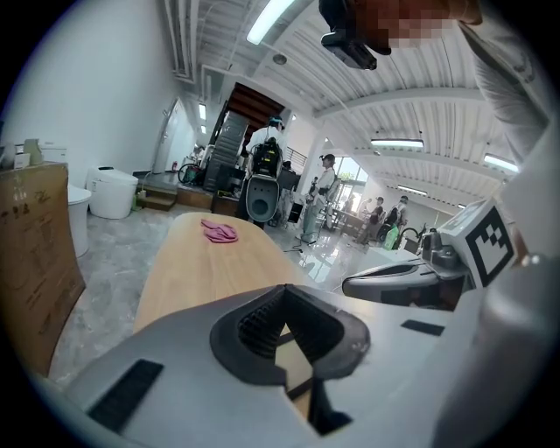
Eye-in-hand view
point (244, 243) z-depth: 0.565 metres.
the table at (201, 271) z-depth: 0.317 metres.
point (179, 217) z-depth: 0.571 metres.
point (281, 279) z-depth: 0.411 metres.
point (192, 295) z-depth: 0.236 metres.
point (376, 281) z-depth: 0.114 metres.
